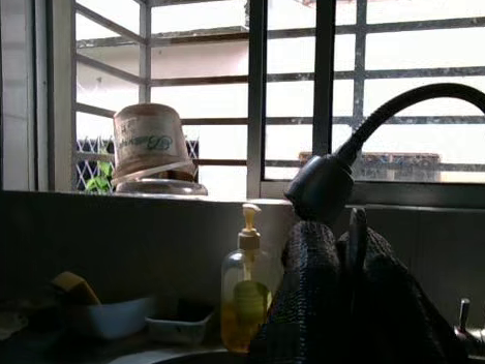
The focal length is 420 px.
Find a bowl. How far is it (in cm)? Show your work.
Pixel: (115, 321)
Edges: (67, 324), (144, 316)
Size in pixels = sqrt((144 - 67)**2 + (324 - 316)**2) = 77 px
Physical size ~ 9.6 cm
Depth = focal length * physical size / size in pixels = 420 * 9.6 / 77 = 52.4 cm
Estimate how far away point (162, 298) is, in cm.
61.8
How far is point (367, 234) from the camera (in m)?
0.09
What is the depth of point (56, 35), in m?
0.80
